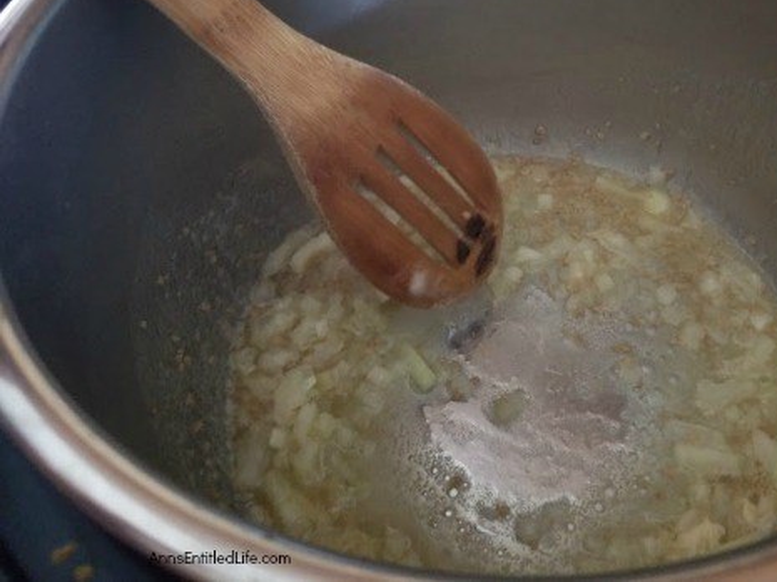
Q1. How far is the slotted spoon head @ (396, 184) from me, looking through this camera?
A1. 375 mm

